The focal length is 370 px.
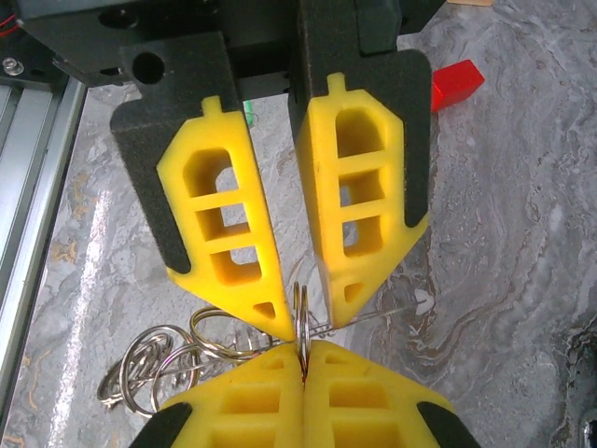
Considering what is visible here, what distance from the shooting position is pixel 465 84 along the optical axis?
0.36 metres

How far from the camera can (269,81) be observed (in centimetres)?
11.2

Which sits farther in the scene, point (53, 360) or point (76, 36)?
point (53, 360)

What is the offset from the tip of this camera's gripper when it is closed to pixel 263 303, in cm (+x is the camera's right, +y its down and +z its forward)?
(-1.0, -1.5, 0.1)

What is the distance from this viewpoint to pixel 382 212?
0.09m

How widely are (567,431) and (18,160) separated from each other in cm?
48.6

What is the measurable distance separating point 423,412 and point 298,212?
253 millimetres

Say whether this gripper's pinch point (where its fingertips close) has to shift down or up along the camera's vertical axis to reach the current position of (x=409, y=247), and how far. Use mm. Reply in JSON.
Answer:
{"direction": "up", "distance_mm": 30}

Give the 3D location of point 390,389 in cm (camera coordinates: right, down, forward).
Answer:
(1.7, 3.1, 6.7)

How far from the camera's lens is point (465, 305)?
31.2 centimetres

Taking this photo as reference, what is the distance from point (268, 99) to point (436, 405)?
31.8 centimetres

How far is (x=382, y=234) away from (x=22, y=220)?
0.28 metres

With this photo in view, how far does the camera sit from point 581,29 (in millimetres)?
474

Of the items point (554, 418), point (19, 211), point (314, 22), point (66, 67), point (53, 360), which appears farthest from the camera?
point (554, 418)

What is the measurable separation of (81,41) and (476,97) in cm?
41.3

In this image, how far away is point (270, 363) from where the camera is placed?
80 millimetres

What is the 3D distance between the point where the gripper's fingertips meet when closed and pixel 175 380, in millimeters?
191

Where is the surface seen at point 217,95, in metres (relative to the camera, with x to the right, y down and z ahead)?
(-0.017, -0.026, 0.073)

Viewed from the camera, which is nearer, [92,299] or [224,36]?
[224,36]

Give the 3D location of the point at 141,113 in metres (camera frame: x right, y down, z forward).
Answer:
(-0.032, -0.022, 0.072)

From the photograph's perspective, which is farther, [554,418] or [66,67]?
[554,418]

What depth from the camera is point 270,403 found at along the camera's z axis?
7.2 centimetres

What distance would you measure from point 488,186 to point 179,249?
13.87 inches

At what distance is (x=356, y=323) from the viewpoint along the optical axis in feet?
0.94

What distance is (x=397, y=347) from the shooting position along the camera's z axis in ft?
0.95

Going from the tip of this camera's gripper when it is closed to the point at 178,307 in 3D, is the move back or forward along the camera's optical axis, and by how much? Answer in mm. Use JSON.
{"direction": "forward", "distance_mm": 171}

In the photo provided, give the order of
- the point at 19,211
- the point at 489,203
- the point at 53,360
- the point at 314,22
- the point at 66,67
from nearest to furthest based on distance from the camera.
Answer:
the point at 314,22
the point at 66,67
the point at 53,360
the point at 19,211
the point at 489,203
